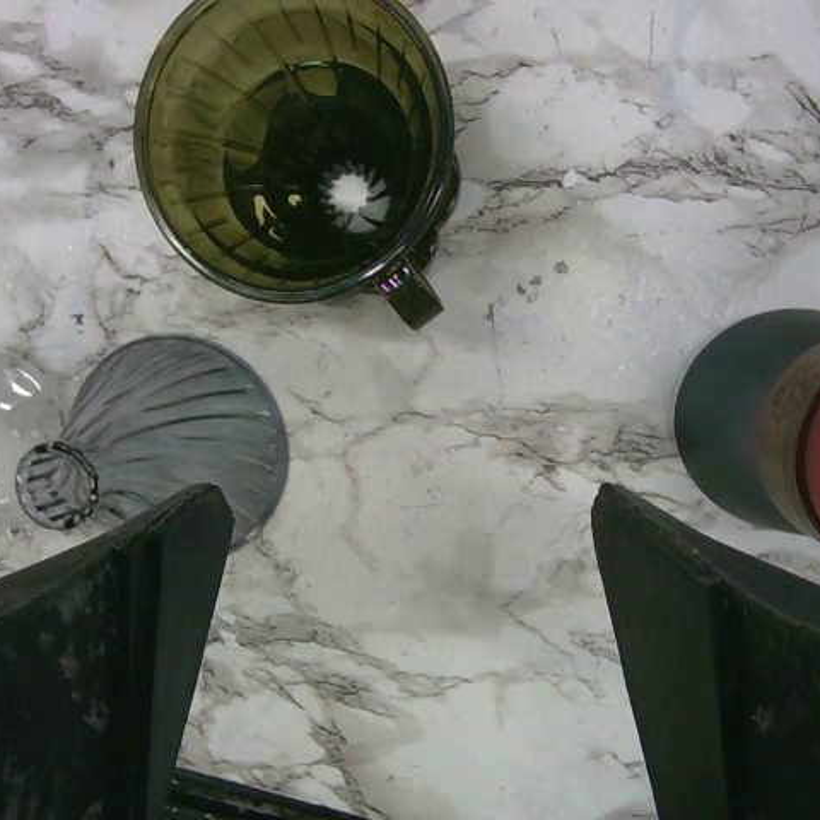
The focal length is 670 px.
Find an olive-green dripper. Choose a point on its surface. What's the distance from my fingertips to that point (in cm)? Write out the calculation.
Where the fingertips would meet: at (405, 502), depth ≈ 14.9 cm
Olive-green dripper: at (299, 178), depth ≈ 28.4 cm
Ahead = object depth − fingertip depth = 28.4 − 14.9 = 13.5 cm
Right of the fingertips ≈ -5.0 cm
Down from the fingertips ≈ -12.0 cm
Straight-line distance = √(ahead² + right² + down²) = √(13.5² + (-5.0)² + (-12.0)²) = 18.7 cm
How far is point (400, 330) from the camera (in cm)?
29.8
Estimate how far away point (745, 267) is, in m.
0.28
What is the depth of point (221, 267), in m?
0.22
